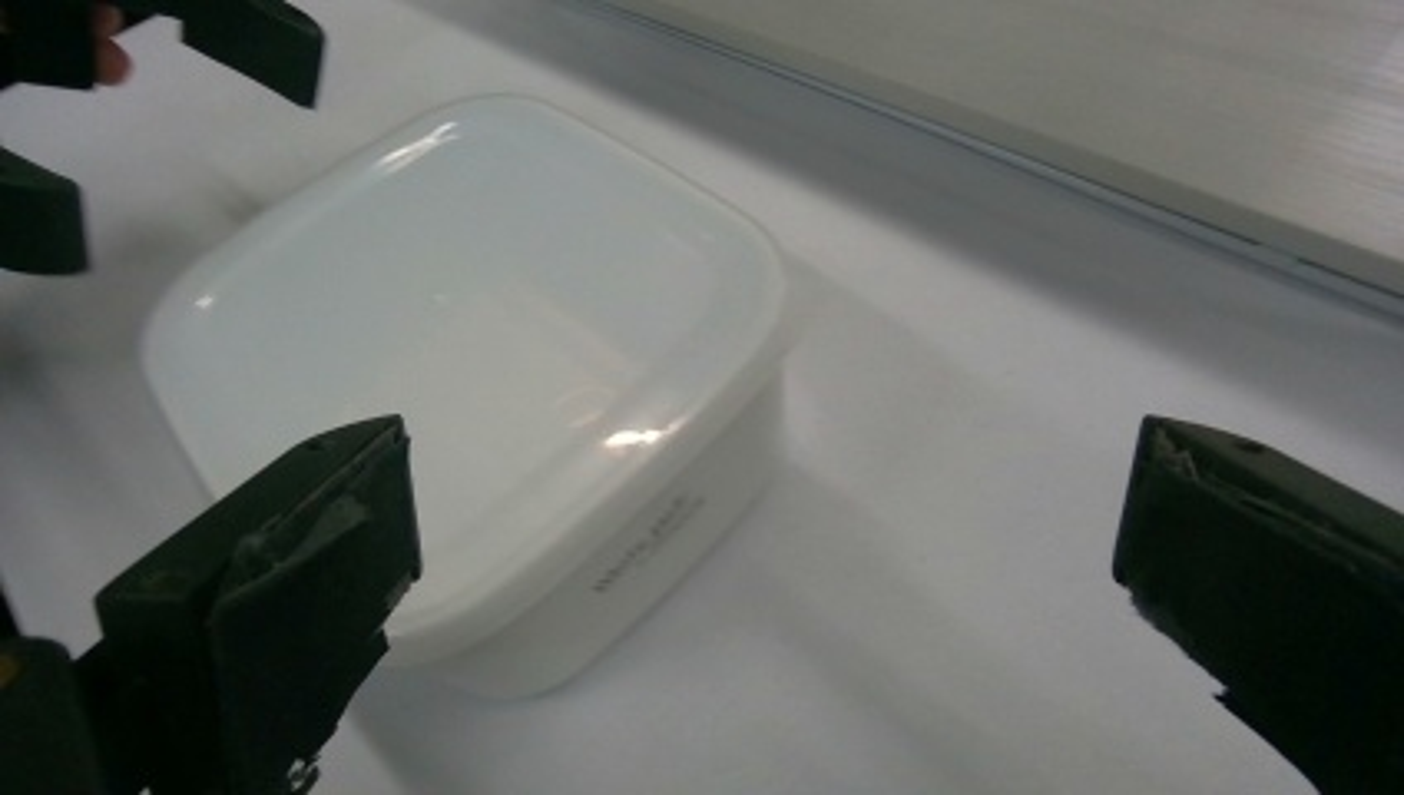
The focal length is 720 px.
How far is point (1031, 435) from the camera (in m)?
0.18
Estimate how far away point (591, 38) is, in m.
0.32
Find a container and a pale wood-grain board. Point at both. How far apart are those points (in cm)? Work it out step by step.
Container: pixel (498, 289), depth ≈ 15.0 cm
Pale wood-grain board: pixel (1216, 107), depth ≈ 21.8 cm
Difference in the image plane ≈ 21.0 cm
Depth difference = 21.8 - 15.0 = 6.8 cm
Straight-line distance = sqrt(difference in the image plane^2 + depth difference^2) = sqrt(21.0^2 + 6.8^2) = 22.1 cm
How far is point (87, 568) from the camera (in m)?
0.20
